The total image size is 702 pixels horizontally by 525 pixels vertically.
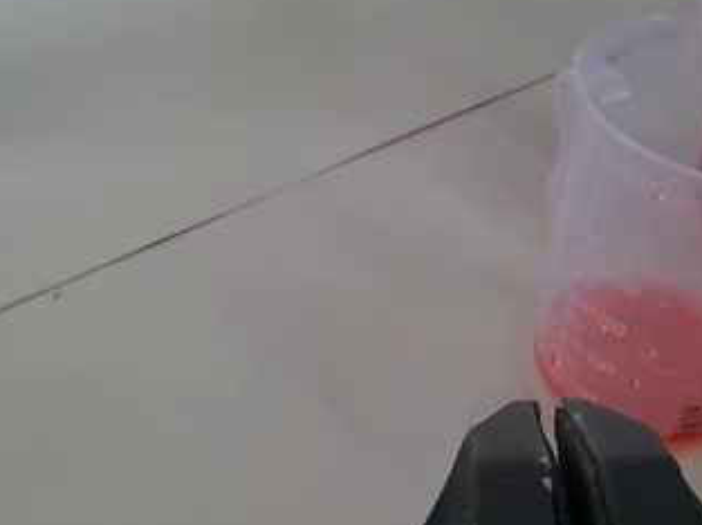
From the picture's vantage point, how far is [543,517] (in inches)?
2.66

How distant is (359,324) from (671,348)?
8.8 centimetres

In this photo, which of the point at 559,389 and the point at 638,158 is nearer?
the point at 638,158

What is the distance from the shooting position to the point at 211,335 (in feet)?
0.82

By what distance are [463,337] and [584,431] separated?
174mm

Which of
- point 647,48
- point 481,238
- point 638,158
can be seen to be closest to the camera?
point 638,158

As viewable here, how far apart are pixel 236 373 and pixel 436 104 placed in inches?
5.78

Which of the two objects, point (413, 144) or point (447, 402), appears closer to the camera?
point (447, 402)

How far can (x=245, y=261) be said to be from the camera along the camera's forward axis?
0.27 meters

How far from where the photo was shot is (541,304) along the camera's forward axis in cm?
24.0

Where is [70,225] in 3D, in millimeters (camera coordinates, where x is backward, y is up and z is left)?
(-282, 10, 84)

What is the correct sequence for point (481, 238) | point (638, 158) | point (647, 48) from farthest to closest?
point (481, 238)
point (647, 48)
point (638, 158)

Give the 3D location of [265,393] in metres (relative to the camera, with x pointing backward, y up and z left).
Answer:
(-0.234, -0.035, 0.022)

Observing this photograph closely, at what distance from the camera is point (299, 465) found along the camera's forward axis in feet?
0.71

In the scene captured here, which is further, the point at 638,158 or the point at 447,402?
the point at 447,402

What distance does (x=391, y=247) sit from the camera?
279 mm

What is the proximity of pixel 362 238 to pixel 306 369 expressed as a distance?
5.7cm

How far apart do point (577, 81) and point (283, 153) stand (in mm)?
130

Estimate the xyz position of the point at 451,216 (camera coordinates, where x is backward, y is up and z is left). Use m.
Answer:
(-0.291, 0.015, -0.033)

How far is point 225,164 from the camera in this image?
30.6 cm

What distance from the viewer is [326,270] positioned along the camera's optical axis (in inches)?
10.64

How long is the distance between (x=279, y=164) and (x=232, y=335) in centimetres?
7.9

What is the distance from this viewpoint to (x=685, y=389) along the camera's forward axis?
215mm
